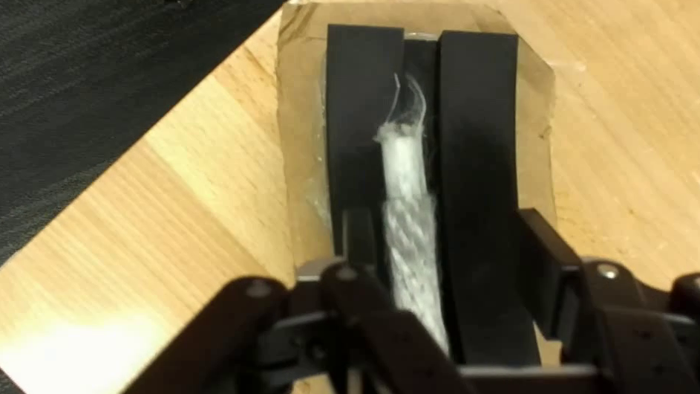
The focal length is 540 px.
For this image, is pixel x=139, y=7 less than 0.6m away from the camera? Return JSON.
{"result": false}

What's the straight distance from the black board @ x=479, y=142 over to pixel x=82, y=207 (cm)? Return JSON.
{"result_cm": 19.1}

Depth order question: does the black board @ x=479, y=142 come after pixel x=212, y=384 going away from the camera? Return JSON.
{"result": true}

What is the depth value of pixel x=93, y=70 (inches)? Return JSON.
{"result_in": 38.5}

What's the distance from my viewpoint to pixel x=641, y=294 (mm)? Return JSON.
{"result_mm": 117}

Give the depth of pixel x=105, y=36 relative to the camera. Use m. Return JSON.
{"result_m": 0.978}

